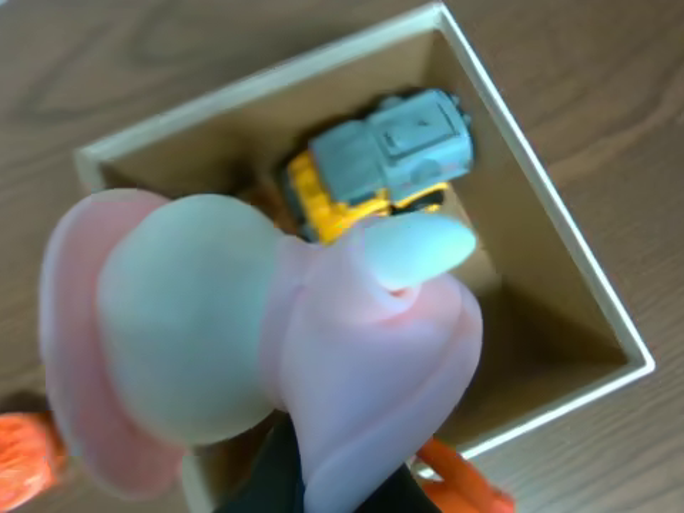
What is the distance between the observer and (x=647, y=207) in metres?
0.301

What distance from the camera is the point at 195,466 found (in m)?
0.179

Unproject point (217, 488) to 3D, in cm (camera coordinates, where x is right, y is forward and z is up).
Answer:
(-5.1, 18.6, -9.5)

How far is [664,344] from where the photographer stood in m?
0.282

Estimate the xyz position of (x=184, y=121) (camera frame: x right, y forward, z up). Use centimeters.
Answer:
(-7.6, 22.0, 6.5)

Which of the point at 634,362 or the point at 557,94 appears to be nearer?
the point at 634,362

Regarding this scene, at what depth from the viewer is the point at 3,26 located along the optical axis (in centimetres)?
34.6

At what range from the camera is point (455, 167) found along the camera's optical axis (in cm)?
24.4

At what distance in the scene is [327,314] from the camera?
0.075m

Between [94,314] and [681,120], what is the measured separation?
1.206 ft

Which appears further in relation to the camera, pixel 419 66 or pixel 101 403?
pixel 419 66

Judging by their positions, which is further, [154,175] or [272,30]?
[272,30]

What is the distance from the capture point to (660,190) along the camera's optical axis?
303mm

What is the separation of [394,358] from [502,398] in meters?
0.184

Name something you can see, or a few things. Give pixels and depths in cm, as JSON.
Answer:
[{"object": "open container", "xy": [546, 244], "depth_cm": 21.4}, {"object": "pink soft toy", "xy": [250, 328], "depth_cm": 8.8}]

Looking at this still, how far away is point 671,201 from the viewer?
0.301m

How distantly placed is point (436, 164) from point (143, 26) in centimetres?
25.8

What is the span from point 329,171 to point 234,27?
179mm
